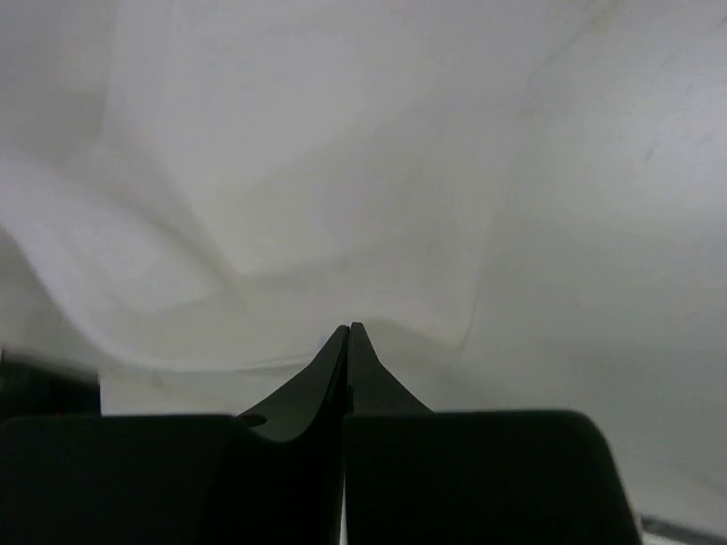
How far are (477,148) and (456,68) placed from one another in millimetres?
44

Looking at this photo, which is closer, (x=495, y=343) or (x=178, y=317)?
(x=495, y=343)

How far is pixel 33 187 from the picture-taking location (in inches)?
17.33

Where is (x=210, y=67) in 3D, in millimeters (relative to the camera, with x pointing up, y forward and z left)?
(149, 315, 110)

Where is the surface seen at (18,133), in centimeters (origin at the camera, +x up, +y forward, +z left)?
(14.6, 44.9, 35.3)

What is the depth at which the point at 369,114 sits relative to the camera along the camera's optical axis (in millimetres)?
256

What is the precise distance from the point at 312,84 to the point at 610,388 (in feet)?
0.770

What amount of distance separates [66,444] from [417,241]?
0.222 meters

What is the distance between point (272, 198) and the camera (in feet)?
0.965

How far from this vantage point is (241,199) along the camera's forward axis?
30.8 centimetres

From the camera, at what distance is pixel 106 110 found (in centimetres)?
37.6

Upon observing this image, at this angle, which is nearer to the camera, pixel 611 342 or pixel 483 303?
pixel 611 342

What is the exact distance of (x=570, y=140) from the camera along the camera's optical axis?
20.7cm

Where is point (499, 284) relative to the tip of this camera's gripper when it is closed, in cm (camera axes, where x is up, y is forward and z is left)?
(1.5, 7.8, -7.3)

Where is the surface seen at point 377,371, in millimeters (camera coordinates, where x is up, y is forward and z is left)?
(-22, 102, -3)

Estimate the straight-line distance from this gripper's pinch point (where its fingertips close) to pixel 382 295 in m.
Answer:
0.111

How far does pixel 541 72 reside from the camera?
211mm

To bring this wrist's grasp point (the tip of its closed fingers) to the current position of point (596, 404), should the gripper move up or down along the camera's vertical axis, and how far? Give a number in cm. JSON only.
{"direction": "down", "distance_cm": 4.1}

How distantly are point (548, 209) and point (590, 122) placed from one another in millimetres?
43

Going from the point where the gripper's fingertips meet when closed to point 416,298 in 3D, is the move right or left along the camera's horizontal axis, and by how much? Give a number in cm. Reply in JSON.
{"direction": "right", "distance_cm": 3.3}

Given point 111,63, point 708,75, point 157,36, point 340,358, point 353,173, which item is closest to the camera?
point 340,358

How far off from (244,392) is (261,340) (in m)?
0.042

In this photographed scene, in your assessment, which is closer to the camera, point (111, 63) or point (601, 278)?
point (601, 278)

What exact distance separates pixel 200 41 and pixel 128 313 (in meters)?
0.224

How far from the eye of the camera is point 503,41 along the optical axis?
0.219m

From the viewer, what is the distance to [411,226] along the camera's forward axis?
248 millimetres

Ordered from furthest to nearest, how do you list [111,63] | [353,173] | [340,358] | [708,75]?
[111,63]
[353,173]
[708,75]
[340,358]
